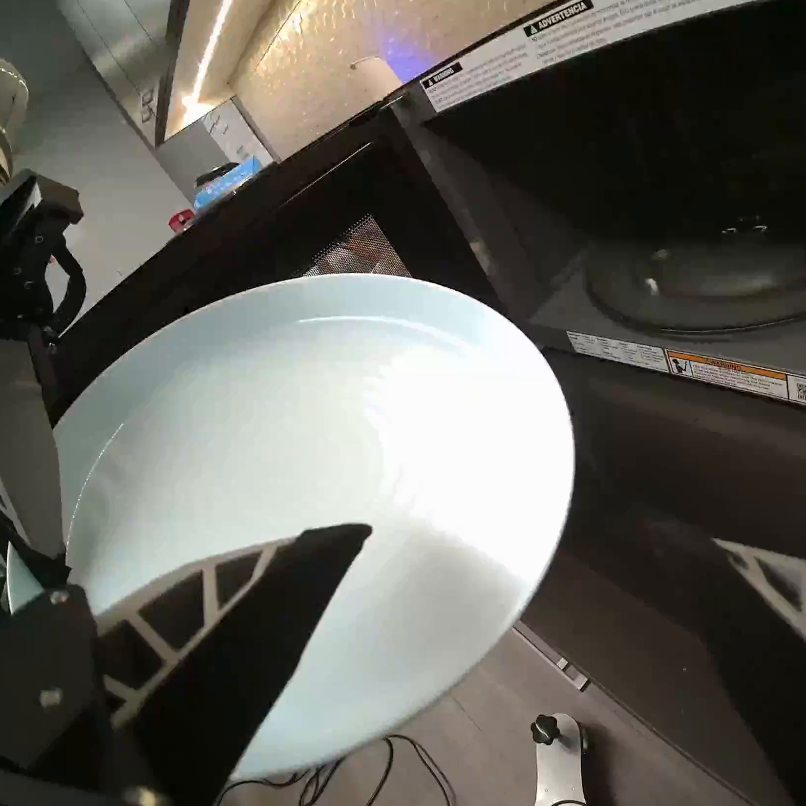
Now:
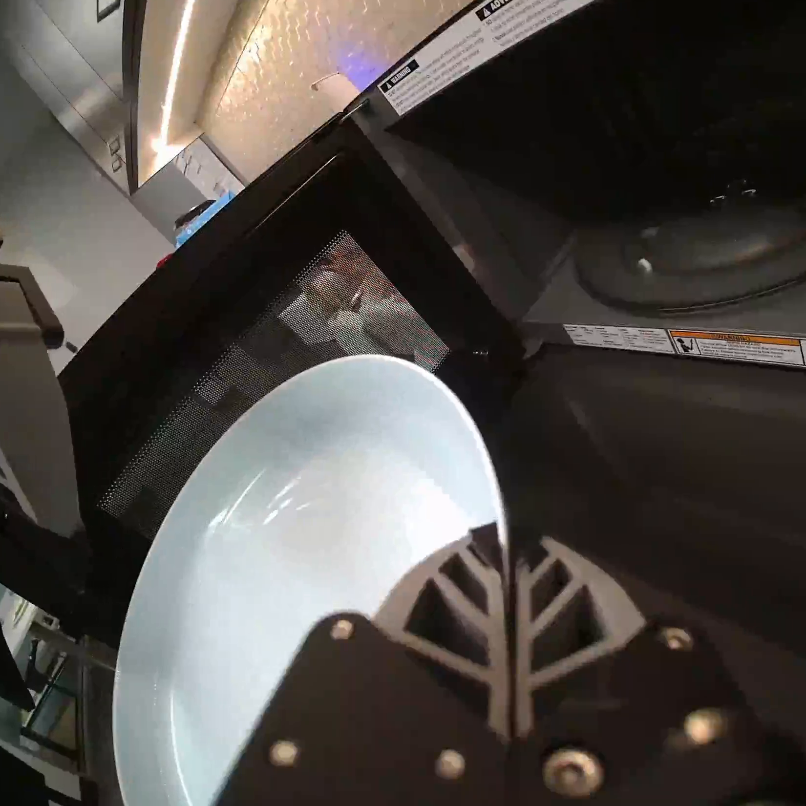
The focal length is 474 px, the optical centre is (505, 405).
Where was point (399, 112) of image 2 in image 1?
[437, 109]
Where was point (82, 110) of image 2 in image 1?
[117, 55]
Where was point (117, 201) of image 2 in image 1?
[141, 152]
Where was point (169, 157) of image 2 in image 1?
[198, 114]
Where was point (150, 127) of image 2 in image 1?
[184, 83]
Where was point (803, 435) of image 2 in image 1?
[779, 465]
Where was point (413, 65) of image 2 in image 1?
[456, 67]
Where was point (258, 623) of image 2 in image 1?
hidden
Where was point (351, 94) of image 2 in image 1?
[390, 81]
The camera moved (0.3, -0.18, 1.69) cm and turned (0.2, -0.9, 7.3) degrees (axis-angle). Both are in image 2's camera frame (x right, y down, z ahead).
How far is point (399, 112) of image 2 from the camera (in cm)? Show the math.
Same point in image 1: (437, 109)
Lens distortion: too large to triangulate
Estimated depth: about 35.1 cm
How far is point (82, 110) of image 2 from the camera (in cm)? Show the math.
Same point in image 1: (117, 55)
Lens distortion: too large to triangulate
Estimated depth: about 93.8 cm
